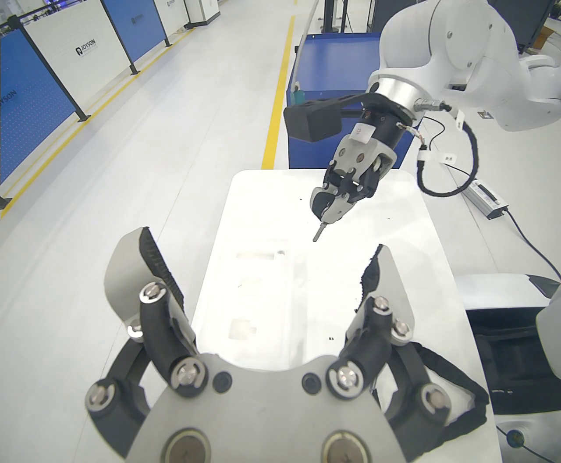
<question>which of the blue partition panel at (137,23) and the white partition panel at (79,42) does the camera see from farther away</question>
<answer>The blue partition panel.</answer>
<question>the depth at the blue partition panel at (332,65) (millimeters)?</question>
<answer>713 mm.</answer>
